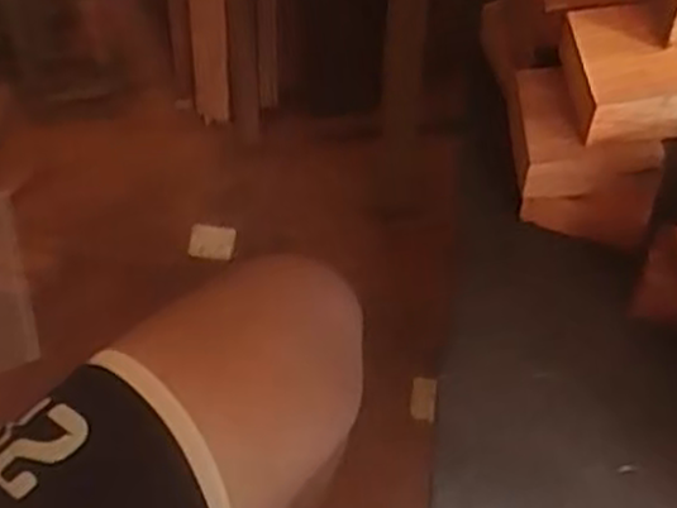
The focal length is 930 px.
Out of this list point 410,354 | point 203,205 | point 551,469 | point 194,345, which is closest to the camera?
point 551,469

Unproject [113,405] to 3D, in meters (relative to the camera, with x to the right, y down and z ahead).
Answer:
(-0.156, 0.105, 0.633)

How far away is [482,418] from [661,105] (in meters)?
0.153

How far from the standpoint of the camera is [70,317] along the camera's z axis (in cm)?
143.8

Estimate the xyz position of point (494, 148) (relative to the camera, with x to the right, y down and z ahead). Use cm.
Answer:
(22.7, -15.3, 138.1)

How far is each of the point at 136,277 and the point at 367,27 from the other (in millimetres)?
533

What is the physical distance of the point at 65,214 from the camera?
1.516m

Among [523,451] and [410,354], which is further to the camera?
[410,354]

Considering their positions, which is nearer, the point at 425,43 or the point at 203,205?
the point at 425,43

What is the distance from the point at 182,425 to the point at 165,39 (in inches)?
47.45

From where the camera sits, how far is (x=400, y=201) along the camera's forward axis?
1.436m

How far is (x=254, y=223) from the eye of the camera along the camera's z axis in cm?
147.6

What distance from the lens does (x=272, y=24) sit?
1.530m

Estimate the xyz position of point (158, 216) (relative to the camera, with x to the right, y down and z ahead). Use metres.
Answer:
(-0.288, -0.059, 1.489)

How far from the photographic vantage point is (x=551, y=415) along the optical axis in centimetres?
40.9

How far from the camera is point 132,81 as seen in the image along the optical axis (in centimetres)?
165.5

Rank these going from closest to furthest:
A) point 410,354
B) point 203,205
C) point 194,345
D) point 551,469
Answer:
1. point 551,469
2. point 194,345
3. point 410,354
4. point 203,205

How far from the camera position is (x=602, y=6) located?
425 millimetres

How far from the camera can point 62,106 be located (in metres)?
1.624

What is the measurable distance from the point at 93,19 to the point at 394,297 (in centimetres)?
74.6

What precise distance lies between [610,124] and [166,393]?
0.338 metres

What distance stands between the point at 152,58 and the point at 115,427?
3.782 ft

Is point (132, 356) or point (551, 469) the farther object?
point (132, 356)
